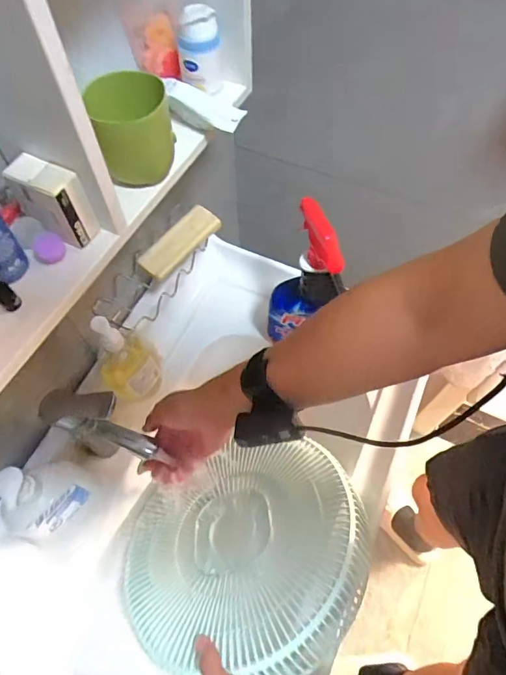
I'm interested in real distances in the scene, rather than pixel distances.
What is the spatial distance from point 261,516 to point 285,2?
783 millimetres

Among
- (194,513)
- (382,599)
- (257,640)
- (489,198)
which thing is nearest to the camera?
(257,640)

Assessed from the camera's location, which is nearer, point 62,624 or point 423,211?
point 62,624

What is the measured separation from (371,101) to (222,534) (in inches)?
26.16

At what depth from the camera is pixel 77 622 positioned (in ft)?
2.169

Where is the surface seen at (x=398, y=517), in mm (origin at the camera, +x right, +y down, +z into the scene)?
(440, 547, 1356)

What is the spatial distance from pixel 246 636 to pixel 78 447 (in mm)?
345

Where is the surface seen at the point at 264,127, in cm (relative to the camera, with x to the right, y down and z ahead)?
(2.2, -40.4, 86.0)

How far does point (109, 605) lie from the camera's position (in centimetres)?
69.4

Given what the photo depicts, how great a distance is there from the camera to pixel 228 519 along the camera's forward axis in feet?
2.093

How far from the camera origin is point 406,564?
4.355ft

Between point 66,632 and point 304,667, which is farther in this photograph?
point 66,632

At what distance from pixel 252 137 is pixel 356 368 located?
63.2 centimetres

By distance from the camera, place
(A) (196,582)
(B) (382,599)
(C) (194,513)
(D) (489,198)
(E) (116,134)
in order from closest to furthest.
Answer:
(E) (116,134)
(A) (196,582)
(C) (194,513)
(D) (489,198)
(B) (382,599)

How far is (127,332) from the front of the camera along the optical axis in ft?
2.020

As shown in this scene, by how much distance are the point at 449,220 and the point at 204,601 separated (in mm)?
740

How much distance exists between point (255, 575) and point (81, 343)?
0.393m

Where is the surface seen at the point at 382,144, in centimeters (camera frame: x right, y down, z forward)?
(21.2, -31.6, 73.1)

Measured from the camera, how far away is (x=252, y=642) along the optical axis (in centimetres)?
49.3

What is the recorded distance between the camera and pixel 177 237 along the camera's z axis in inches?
27.48

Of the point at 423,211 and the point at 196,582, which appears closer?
the point at 196,582

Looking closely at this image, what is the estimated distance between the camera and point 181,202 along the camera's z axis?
2.481ft

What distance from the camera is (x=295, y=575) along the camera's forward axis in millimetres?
537
